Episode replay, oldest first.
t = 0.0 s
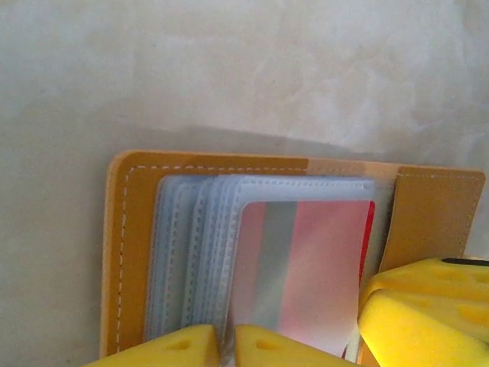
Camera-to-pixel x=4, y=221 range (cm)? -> 7.1 cm
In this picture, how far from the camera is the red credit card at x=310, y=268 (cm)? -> 10.4 cm
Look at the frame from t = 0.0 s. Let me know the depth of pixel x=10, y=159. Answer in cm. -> 7.0 cm
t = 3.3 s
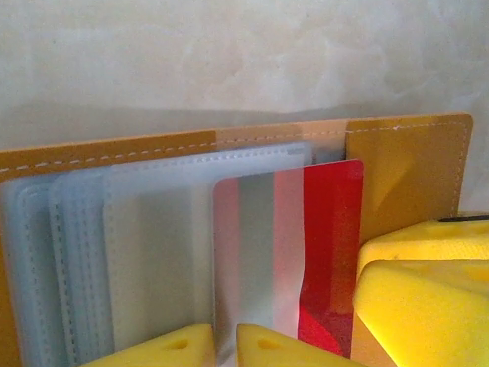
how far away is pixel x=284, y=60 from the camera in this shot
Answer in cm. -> 10.7 cm
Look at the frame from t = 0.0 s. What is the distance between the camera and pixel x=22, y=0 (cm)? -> 6.6 cm
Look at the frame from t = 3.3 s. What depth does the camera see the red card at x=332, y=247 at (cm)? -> 11.5 cm
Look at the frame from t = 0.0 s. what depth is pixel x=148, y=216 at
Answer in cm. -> 8.1 cm
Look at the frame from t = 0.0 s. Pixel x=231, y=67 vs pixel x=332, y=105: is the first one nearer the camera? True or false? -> true
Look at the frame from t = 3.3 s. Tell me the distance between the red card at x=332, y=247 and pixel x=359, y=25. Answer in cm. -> 6.7 cm
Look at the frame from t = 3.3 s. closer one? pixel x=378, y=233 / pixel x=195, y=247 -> pixel x=195, y=247
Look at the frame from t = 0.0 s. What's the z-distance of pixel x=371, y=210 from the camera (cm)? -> 11.7 cm
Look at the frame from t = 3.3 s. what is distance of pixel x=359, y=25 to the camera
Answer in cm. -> 12.1 cm
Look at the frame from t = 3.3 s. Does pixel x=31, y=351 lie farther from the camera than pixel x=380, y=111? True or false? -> false
